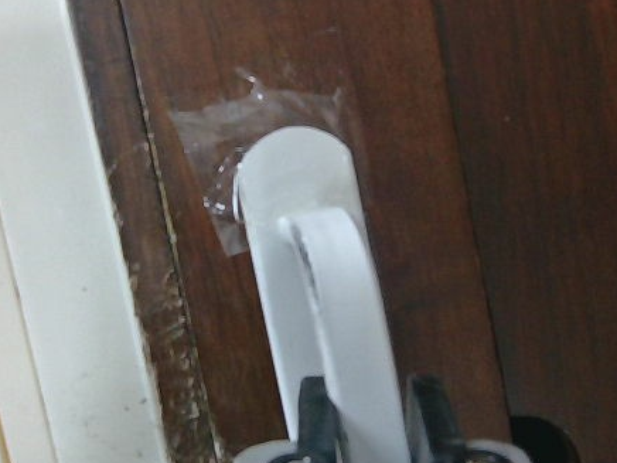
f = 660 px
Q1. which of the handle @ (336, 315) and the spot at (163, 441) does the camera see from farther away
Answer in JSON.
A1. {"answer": "spot at (163, 441)"}

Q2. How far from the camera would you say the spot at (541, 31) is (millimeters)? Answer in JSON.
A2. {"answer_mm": 193}

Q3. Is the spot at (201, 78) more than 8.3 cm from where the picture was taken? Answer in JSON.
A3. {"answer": true}

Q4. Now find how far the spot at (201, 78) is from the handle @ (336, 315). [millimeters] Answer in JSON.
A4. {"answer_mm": 79}

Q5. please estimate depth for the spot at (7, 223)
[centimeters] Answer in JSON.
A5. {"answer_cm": 18.2}

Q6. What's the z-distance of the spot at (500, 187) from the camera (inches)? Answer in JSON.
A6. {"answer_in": 7.5}

